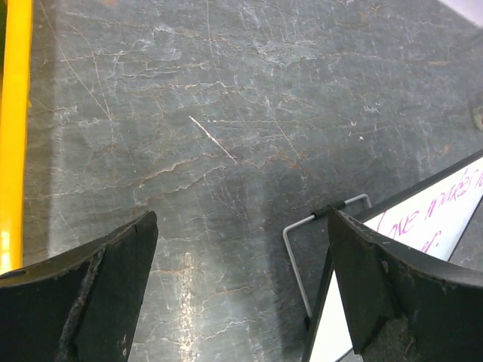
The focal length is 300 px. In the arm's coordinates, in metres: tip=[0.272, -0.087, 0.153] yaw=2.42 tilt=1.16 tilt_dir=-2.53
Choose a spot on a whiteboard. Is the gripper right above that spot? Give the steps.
Whiteboard: at (423, 222)
Where the gripper would land: (170, 234)
Offset right in the picture: about 0.201 m
Offset up in the picture: about 0.008 m
Picture right, in the arm's axes = (cos(yaw), sin(yaw)) = (cos(2.42), sin(2.42)) = (-0.751, 0.661)
Picture up, in the arm's axes = (-sin(yaw), cos(yaw)) = (-0.661, -0.751)
Move = offset right * picture right + offset up * picture up = 0.201 * (-0.751, 0.661) + 0.008 * (-0.661, -0.751) = (-0.156, 0.127) m
Goal = tip + move = (0.272, -0.087) + (-0.156, 0.127) = (0.116, 0.040) m
Distance to move = sqrt((-0.156)^2 + 0.127^2) = 0.201 m
Lined up (within 0.02 m)? 0.201 >= 0.02, so no
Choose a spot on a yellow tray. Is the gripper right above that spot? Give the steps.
Yellow tray: at (16, 63)
Where the gripper would land: (170, 234)
Offset right in the picture: about -0.118 m
Offset up in the picture: about 0.100 m
Picture right, in the arm's axes = (cos(yaw), sin(yaw)) = (cos(2.42), sin(2.42)) = (-0.751, 0.661)
Picture up, in the arm's axes = (-sin(yaw), cos(yaw)) = (-0.661, -0.751)
Move = offset right * picture right + offset up * picture up = -0.118 * (-0.751, 0.661) + 0.100 * (-0.661, -0.751) = (0.023, -0.153) m
Goal = tip + move = (0.272, -0.087) + (0.023, -0.153) = (0.295, -0.240) m
Distance to move = sqrt(0.023^2 + (-0.153)^2) = 0.155 m
Lined up (within 0.02 m)? 0.155 >= 0.02, so no
